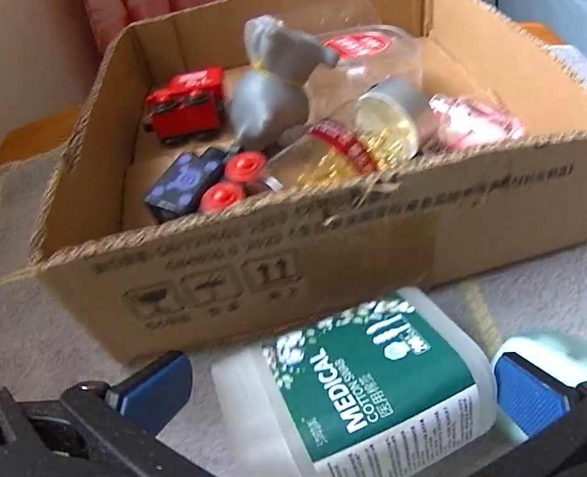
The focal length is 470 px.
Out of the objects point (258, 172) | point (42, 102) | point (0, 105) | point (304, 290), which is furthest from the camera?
point (42, 102)

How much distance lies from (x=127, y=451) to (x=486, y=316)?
17.1 centimetres

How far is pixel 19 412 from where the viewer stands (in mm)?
79

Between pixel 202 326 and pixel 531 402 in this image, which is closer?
pixel 531 402

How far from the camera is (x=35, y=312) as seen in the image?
0.232 meters

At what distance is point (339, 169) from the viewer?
193 millimetres

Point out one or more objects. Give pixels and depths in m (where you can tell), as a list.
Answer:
- red toy train (186, 109): 0.275 m
- white cotton-swab jar (367, 389): 0.129 m
- cardboard box (411, 231): 0.174 m
- clear jar (380, 56)

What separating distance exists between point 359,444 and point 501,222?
0.368 feet

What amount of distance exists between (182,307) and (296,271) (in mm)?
48

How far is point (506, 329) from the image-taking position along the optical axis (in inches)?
7.52

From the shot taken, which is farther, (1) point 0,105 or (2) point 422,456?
(1) point 0,105

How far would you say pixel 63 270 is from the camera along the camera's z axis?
15.3cm

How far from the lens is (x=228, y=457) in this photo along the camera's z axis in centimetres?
17.3

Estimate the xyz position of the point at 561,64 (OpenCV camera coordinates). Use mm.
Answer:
(134, -90, 197)

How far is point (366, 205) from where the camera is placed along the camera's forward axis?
15.9 cm

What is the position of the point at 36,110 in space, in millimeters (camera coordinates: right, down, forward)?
(-309, -151, 480)

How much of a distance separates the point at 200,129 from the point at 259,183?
10.0 centimetres

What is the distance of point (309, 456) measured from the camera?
12.1cm
